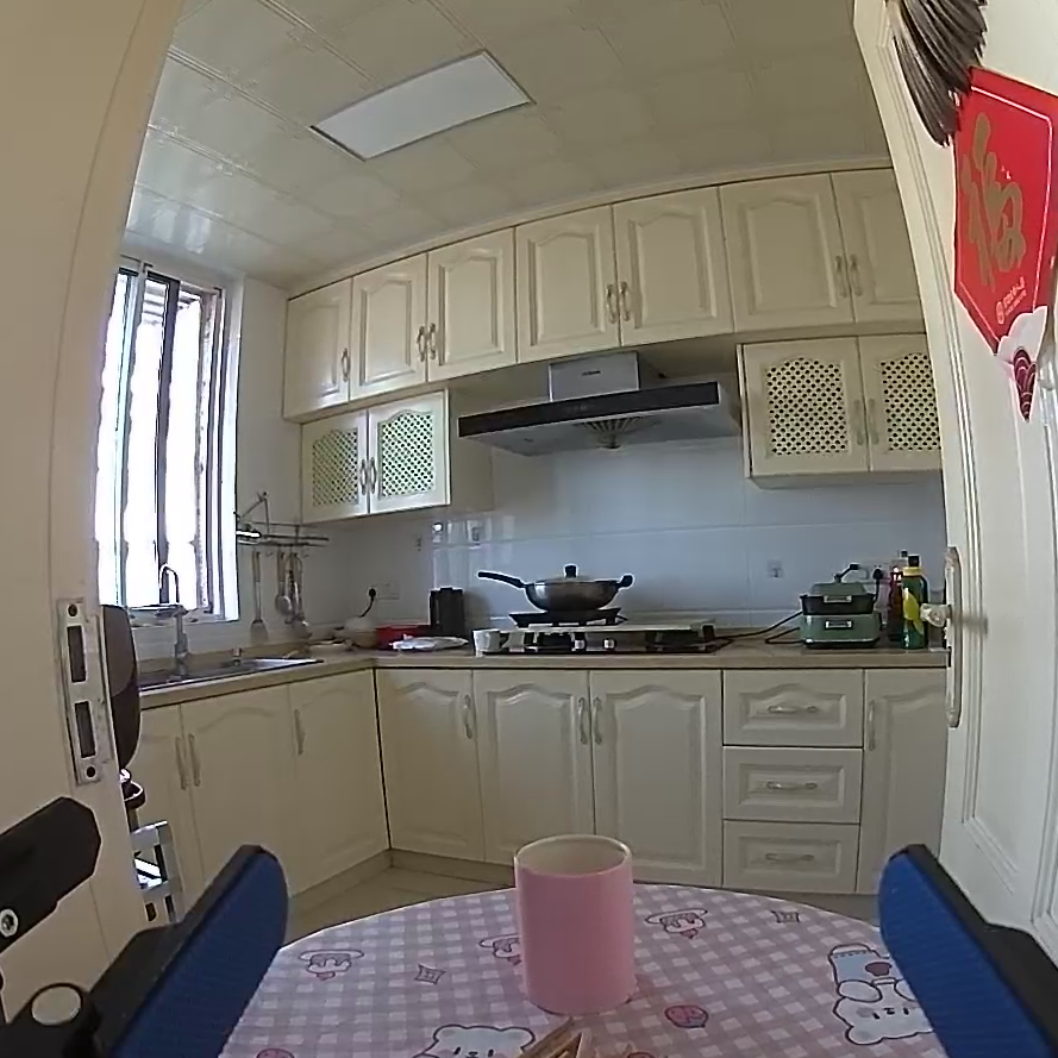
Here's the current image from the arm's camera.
Prompt: Quick one: is the pink cup seen at 574,899 under 0.049 m wide?
A. Yes B. No
Response: B

